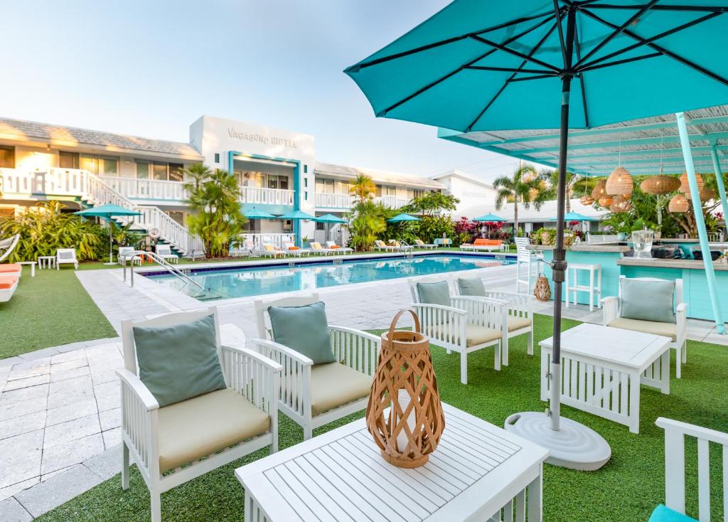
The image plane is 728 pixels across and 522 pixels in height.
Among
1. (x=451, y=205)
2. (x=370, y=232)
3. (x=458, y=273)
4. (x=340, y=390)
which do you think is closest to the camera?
(x=340, y=390)

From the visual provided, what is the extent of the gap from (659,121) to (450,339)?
5075mm

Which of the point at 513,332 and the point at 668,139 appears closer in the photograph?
the point at 513,332

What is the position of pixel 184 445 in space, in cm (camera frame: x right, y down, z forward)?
(-87, 89, 180)

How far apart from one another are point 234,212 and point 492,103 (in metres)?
14.3

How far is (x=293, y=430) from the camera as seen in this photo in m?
2.75

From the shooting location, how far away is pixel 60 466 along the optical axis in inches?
90.2

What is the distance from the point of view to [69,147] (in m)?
15.7

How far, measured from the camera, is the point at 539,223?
31812 mm

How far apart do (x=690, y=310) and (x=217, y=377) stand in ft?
24.1

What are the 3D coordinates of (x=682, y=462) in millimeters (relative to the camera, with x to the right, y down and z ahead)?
(1211, 767, 1422)

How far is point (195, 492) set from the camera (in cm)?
213

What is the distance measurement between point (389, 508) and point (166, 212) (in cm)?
1976

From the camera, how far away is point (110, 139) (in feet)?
54.4

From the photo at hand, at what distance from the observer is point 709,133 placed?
249 inches

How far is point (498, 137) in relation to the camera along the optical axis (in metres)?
6.42

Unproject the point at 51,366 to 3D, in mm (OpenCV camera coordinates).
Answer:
(-3236, 1093, 3867)

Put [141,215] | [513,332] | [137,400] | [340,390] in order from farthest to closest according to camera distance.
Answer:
[141,215] → [513,332] → [340,390] → [137,400]

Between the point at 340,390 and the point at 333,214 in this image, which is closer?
the point at 340,390

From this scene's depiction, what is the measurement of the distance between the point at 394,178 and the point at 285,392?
85.5 ft

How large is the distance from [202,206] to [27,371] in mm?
12890

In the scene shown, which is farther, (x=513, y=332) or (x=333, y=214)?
(x=333, y=214)

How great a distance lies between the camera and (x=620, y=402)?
3.09 metres
